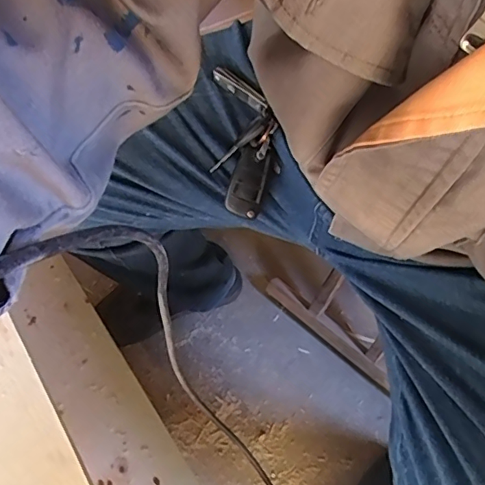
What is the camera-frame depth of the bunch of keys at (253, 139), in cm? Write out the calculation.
Edges: (246, 82), (242, 217)
Physical size across the view: about 12.5 cm
Size in the image = sqrt((246 - 242)^2 + (217 - 82)^2) = 135 px
Focal length: about 500 px
Distance = focal length * physical size / size in the image = 500 * 12.5 / 135 = 46.3 cm
